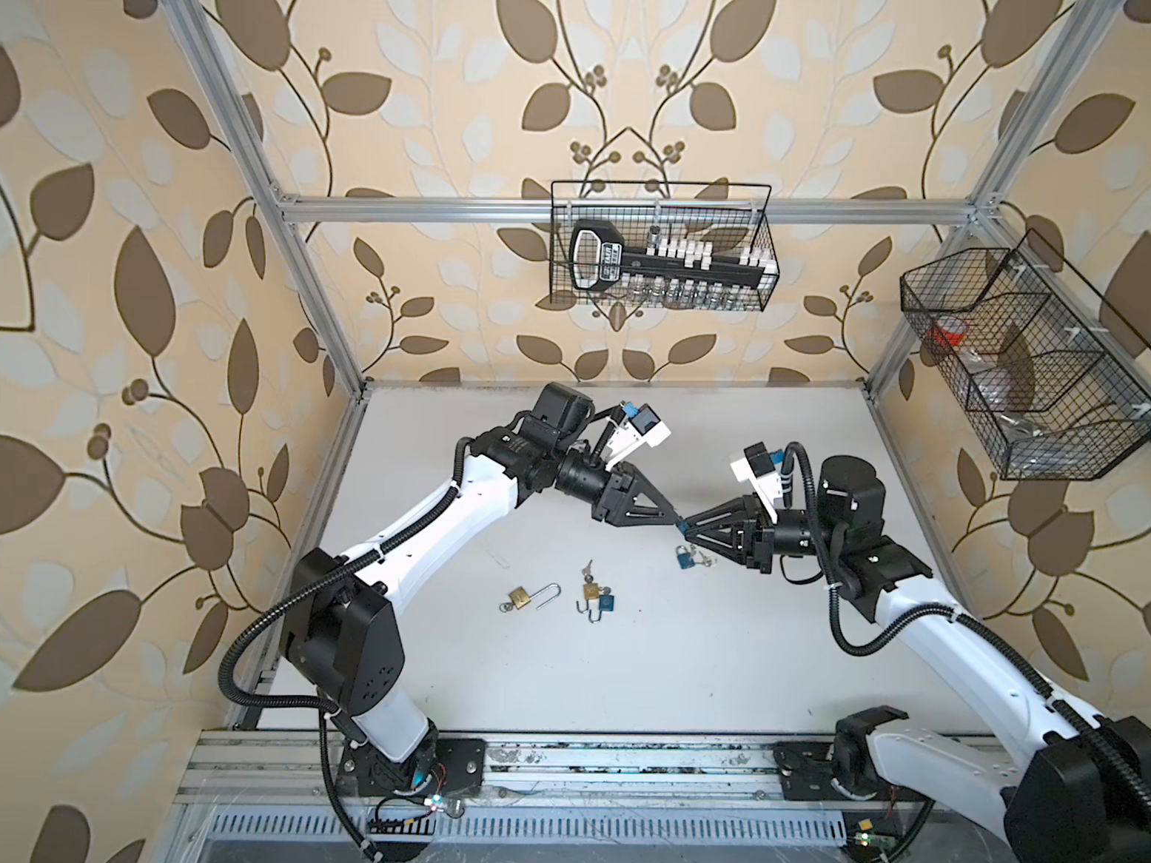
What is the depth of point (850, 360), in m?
1.22
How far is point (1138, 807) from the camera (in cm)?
37.4
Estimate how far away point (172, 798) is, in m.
0.73
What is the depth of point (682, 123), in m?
0.84
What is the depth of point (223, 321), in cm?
83.8
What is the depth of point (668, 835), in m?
0.71
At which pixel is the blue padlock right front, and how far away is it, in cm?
(684, 560), 95.3 cm
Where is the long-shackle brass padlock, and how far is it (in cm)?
(519, 597), 91.0 cm
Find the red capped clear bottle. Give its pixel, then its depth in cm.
(949, 331), 89.1 cm
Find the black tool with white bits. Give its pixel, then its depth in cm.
(601, 260), 86.3 cm
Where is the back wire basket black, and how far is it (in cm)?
(730, 216), 92.5 cm
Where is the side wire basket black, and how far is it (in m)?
(1055, 386), 0.740 m
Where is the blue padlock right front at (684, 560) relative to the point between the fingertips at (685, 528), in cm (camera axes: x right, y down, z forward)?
4.6, 9.7, 25.1
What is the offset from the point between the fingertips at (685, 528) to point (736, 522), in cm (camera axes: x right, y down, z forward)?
5.3, -1.5, -4.5
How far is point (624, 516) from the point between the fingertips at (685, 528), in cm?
9.4
